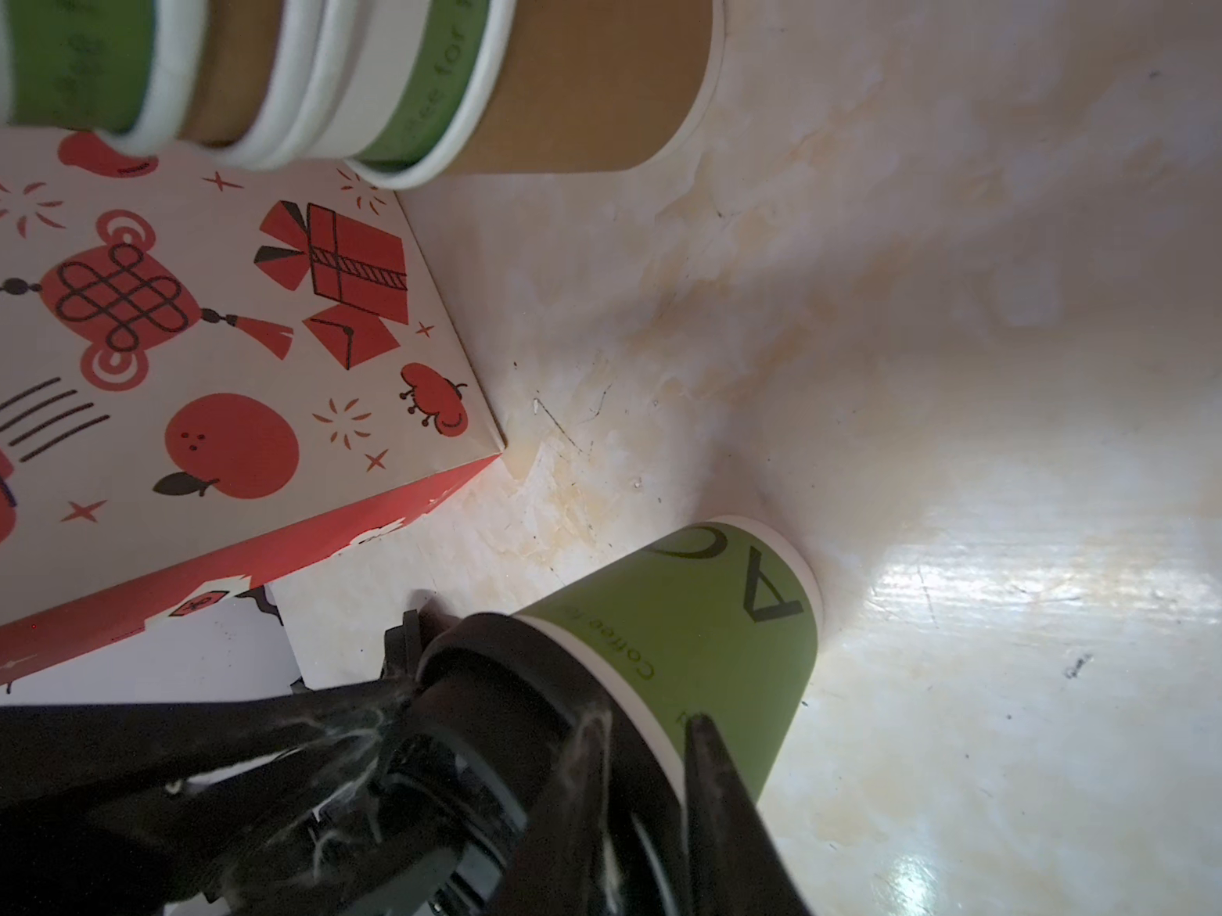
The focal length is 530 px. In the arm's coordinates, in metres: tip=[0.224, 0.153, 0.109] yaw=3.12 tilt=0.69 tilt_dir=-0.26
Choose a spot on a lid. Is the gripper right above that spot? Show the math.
Lid: at (497, 690)
Going straight down, the gripper lands at: (835, 524)
Error right in the picture ≈ -0.032 m
Error up in the picture ≈ -0.002 m
Picture right, in the arm's axes = (cos(yaw), sin(yaw)) = (cos(3.12), sin(3.12)) = (-1.000, 0.022)
Picture up, in the arm's axes = (-sin(yaw), cos(yaw)) = (-0.022, -1.000)
Move = error right · picture right + error up · picture up = -0.032 · (-1.000, 0.022) + (-0.002) · (-0.022, -1.000) = (0.032, 0.001) m
New position = tip + move = (0.224, 0.153) + (0.032, 0.001) = (0.256, 0.154) m
Distance to move = √(0.032² + 0.001²) = 0.032 m
Lined up (within 0.02 m)? 0.032 ≥ 0.02, so no
